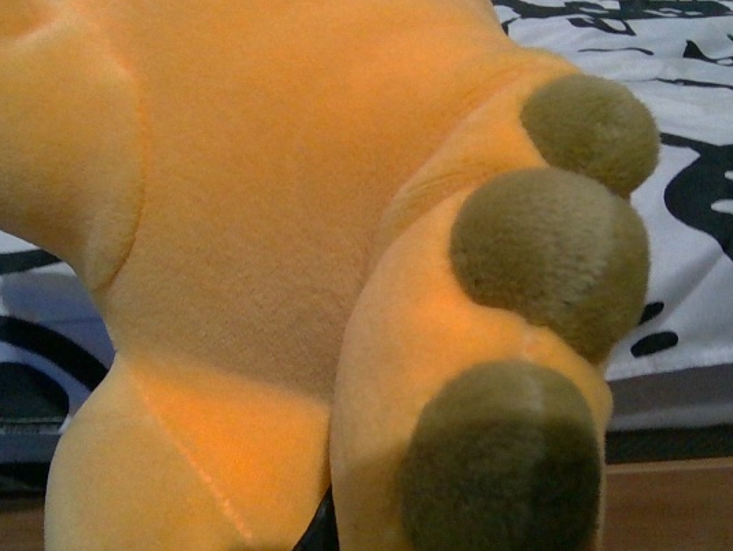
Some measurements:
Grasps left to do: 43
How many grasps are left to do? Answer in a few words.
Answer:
43 grasps
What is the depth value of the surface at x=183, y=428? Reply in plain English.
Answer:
Its depth is about 0.099 meters.
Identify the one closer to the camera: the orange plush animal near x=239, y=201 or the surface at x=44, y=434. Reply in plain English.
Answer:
That's the orange plush animal near x=239, y=201.
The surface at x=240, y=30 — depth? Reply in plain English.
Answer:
Roughly 0.094 meters from the viewpoint.
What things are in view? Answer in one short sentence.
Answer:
An orange-yellow plush toy, a white cloth with black patterns and a brown surface are in view.
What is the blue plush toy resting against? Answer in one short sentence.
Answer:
The plush toy is orange-yellow, not blue, and it is by a white cloth with black patterns.
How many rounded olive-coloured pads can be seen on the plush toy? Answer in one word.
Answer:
Three
